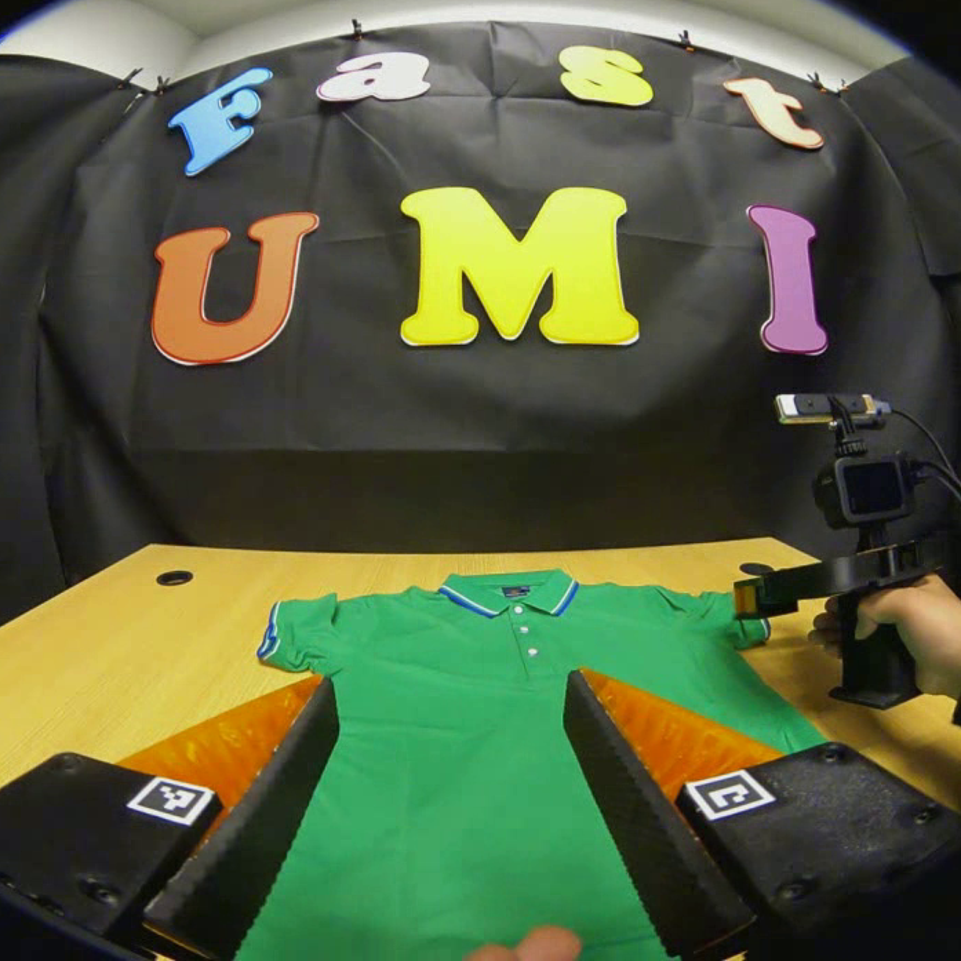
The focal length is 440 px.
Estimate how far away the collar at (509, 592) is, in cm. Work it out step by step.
Real span ≈ 15.3 cm
Opposite edges: (439, 592), (575, 592)
Span in the image = 575 - 439 = 136 px
Distance from the camera = focal length · real span / span in the image = 440 · 15.3 / 136 = 49.5 cm
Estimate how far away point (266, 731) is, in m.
0.084
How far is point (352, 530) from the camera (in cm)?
64.6
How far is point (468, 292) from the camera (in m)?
0.564
